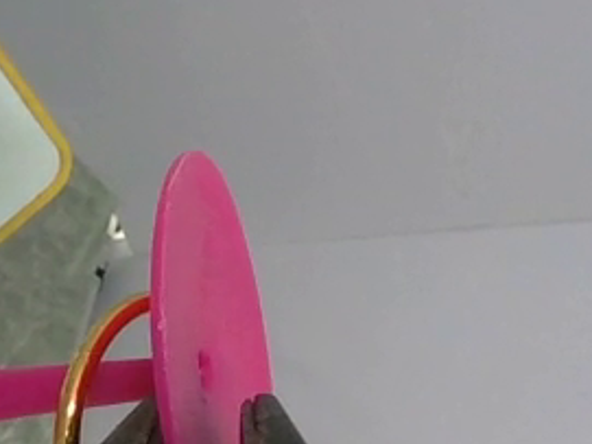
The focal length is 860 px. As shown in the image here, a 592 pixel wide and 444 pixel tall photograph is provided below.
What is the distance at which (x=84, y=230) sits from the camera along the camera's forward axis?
0.661 m

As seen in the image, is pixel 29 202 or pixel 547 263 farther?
pixel 547 263

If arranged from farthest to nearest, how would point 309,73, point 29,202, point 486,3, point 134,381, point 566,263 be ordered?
point 566,263
point 309,73
point 486,3
point 29,202
point 134,381

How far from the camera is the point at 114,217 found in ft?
2.296

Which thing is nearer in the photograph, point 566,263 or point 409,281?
point 566,263

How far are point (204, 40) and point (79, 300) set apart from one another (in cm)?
23.7

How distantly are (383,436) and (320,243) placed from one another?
166 mm

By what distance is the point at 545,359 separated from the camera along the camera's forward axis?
0.544 m

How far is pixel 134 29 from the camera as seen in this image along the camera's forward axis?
0.523m

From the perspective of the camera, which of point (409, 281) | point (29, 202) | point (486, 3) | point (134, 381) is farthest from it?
point (409, 281)

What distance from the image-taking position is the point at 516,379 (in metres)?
0.544

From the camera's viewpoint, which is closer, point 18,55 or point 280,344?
point 18,55

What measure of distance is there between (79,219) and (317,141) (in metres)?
0.204

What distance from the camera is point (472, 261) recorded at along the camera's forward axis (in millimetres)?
602

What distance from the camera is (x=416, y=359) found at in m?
0.577

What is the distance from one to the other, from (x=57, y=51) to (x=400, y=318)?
0.288m

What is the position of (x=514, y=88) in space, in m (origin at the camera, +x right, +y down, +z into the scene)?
(0.124, -0.075, 0.507)

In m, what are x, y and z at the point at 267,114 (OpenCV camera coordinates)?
(-0.019, -0.068, 0.564)

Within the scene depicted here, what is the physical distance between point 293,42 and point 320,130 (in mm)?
74

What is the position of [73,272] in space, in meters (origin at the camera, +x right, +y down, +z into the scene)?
(-0.170, 0.038, 0.645)

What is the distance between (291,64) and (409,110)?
7.7cm

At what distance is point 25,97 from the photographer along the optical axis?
41.0 cm

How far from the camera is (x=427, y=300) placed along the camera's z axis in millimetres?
599
